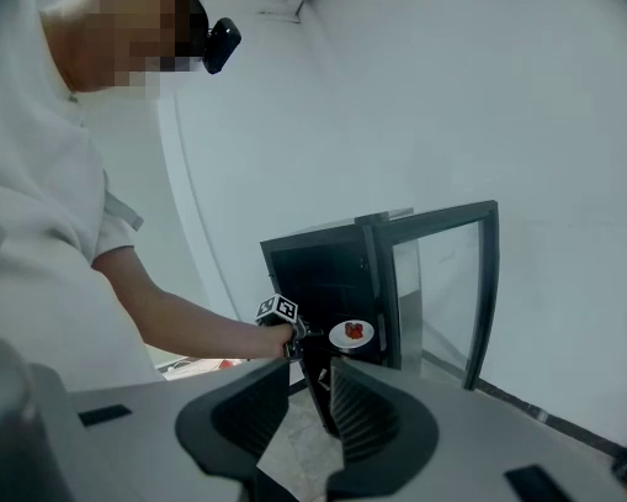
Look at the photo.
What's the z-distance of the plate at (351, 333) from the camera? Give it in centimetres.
Around 58.2 centimetres.
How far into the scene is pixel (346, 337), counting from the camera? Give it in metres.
It's roughly 0.578 metres from the lens.
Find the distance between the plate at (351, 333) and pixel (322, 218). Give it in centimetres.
Around 62.9 centimetres, point to point.
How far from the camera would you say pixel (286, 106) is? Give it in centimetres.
It's roughly 88.9 centimetres from the lens.
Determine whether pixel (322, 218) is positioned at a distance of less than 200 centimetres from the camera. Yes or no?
yes
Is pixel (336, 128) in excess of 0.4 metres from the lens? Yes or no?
yes
